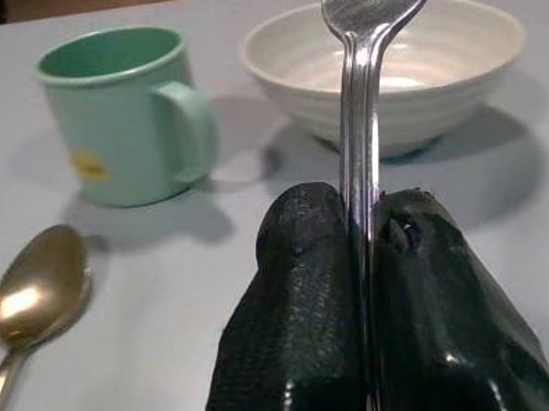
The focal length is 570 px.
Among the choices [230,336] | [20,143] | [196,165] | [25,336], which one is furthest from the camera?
[20,143]

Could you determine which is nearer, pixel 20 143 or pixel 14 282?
pixel 14 282

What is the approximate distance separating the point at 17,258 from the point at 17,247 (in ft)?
0.112

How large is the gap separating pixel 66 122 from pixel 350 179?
0.223 m

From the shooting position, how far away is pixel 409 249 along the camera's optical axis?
7.5cm

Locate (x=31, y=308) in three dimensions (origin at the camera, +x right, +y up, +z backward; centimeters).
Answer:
(-10.1, -4.3, -25.0)

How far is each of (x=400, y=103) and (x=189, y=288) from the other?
12.9 centimetres

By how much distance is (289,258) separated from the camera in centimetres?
7.5

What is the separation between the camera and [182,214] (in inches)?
12.36

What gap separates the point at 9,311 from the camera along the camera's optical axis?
0.248 meters

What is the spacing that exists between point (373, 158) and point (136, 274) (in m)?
0.201

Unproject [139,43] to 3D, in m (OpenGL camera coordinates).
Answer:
(-0.078, 0.095, -0.334)

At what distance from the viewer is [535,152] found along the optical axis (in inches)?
12.35

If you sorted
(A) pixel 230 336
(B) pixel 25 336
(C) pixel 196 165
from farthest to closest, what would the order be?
(C) pixel 196 165, (B) pixel 25 336, (A) pixel 230 336

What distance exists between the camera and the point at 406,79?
1.192 ft

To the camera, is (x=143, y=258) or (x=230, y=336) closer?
(x=230, y=336)

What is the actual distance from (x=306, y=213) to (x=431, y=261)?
0.022 metres

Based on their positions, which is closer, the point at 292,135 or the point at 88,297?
the point at 88,297

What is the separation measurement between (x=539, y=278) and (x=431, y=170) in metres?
0.094

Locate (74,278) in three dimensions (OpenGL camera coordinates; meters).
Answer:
(-0.091, -0.033, -0.271)

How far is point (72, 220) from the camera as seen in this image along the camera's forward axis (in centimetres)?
32.3

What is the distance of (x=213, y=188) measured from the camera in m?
0.330

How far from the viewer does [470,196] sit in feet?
0.955
